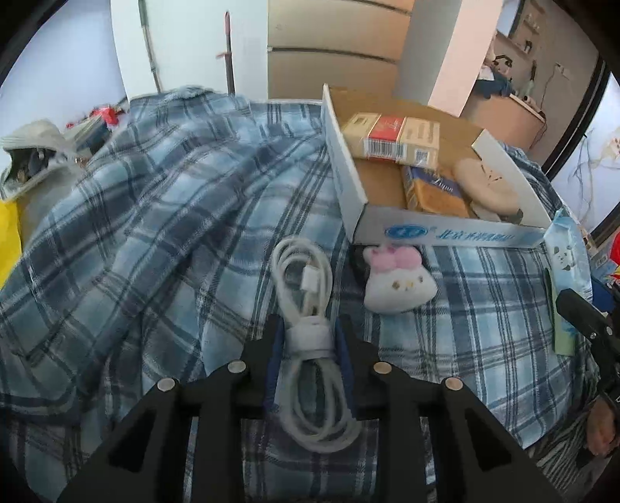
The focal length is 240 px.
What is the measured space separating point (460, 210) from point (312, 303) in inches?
5.43

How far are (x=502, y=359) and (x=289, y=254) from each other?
177 millimetres

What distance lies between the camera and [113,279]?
0.110 meters

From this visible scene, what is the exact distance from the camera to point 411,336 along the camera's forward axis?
4.89 inches

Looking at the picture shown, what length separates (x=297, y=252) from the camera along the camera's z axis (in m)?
0.143

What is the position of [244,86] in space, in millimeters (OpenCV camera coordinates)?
(-384, -1031, 1083)

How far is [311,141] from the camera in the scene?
217mm

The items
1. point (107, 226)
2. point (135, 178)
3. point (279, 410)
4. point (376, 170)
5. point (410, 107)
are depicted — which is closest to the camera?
point (279, 410)

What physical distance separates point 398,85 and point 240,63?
940 millimetres

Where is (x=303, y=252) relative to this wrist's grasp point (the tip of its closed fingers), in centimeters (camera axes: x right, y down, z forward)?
(-0.4, -4.0, 1.2)

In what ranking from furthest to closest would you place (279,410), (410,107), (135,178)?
(410,107) > (135,178) > (279,410)

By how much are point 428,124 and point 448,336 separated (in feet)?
0.581

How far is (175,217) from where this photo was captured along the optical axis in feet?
0.424

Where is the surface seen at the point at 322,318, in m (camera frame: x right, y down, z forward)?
(0.006, 0.028, 0.116)

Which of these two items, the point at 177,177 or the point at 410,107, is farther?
the point at 410,107

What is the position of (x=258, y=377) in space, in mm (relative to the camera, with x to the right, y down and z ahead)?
(-18, 40, 73)

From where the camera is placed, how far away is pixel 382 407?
0.202 ft

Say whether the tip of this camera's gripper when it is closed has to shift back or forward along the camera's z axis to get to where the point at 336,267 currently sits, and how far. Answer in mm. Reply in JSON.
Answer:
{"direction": "forward", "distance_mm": 19}

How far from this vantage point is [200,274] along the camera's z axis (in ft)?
0.405

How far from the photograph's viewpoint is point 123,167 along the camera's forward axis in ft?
0.437

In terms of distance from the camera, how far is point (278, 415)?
0.100 meters

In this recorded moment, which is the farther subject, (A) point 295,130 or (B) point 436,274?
(A) point 295,130

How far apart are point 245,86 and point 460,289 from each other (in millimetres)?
1491

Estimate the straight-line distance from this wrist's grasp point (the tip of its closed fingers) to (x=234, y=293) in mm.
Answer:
47

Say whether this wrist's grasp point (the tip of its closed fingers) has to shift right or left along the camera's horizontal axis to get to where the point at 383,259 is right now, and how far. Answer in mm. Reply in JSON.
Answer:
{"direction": "right", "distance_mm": 41}

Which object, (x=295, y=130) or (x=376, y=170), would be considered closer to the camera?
(x=376, y=170)

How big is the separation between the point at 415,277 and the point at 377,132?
4.91 inches
